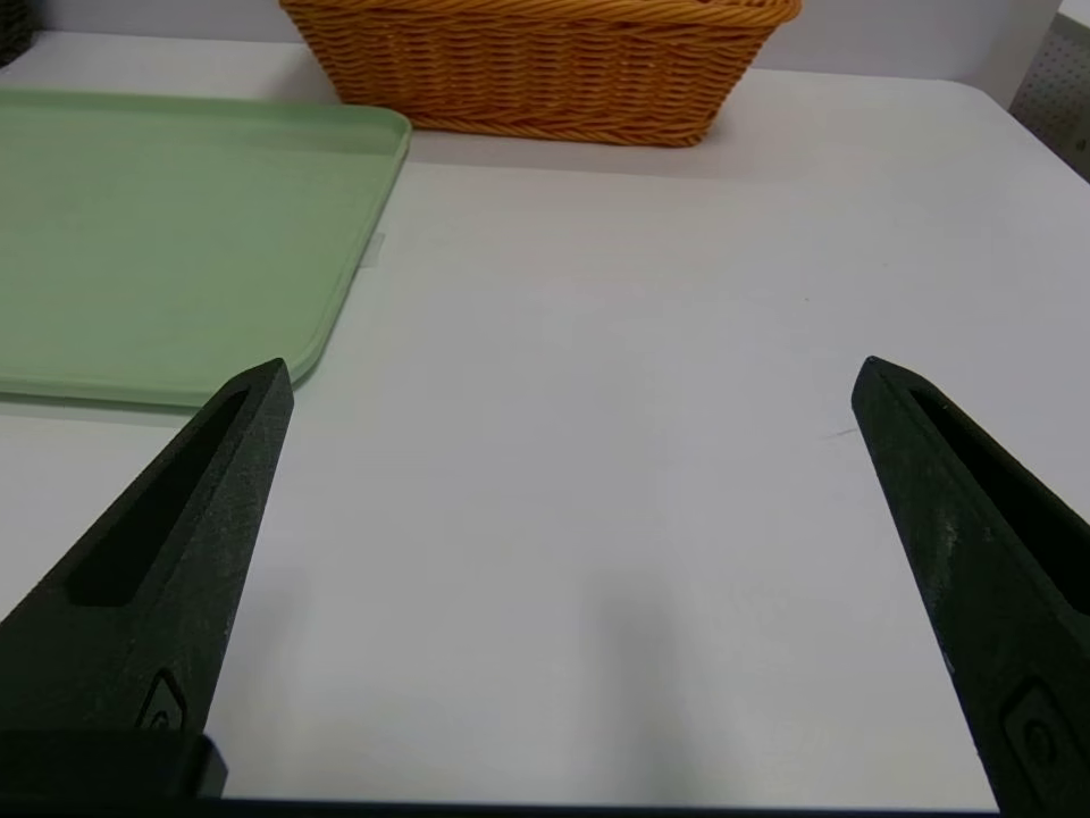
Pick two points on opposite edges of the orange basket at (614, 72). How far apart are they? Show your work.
Real size: about 23.5 cm
Edge pixels: (327, 73), (741, 73)
Size in the image = 741 - 327 = 414 px
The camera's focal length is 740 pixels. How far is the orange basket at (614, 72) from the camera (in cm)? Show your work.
Distance from the camera = focal length * real size / size in the image = 740 * 23.5 / 414 = 42.0 cm
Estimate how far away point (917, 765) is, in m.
0.179
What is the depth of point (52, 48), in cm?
55.2
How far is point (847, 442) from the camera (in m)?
0.262
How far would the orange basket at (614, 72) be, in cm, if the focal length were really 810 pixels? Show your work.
Distance from the camera = focal length * real size / size in the image = 810 * 23.5 / 414 = 46.0 cm
